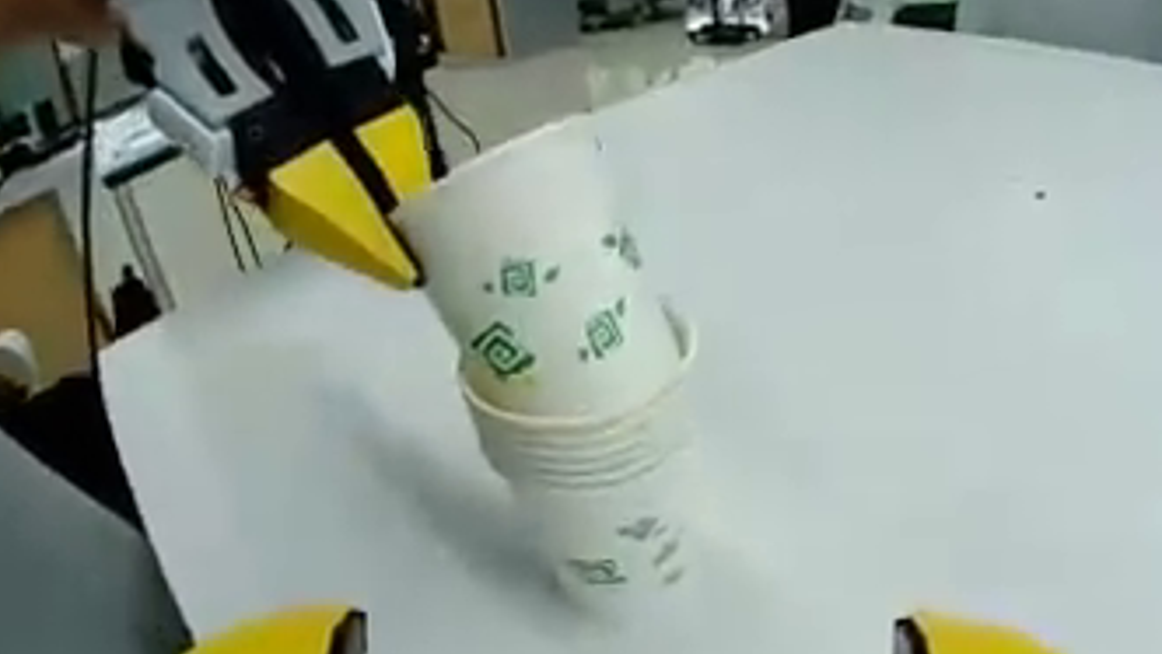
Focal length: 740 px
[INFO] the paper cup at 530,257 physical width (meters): 0.056
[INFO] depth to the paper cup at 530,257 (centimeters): 18.8
